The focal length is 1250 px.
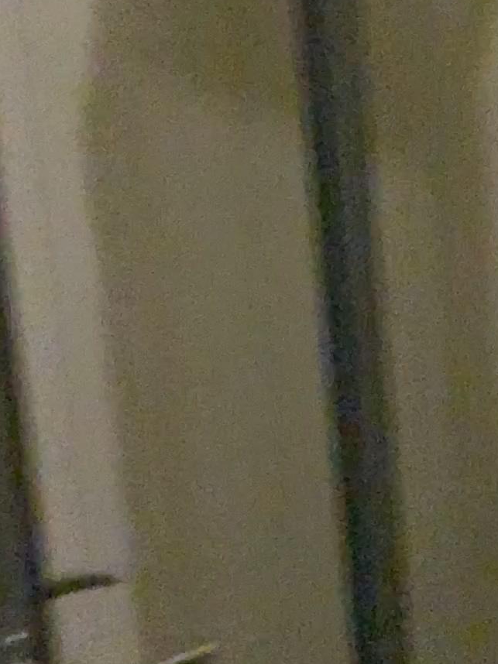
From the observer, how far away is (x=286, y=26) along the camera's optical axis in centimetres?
144

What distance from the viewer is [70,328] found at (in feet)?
4.91

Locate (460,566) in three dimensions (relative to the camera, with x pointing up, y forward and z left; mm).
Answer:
(-320, 1707, -288)

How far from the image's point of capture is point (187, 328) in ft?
4.57

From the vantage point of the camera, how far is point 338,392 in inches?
48.0

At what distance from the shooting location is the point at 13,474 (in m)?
1.06

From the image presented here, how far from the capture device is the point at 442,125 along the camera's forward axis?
1.59m

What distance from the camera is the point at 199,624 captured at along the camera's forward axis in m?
1.45

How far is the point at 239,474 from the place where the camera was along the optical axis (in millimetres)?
1463

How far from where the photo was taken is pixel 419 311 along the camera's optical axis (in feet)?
5.35

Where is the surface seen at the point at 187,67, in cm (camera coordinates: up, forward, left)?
(29, 136, 7)
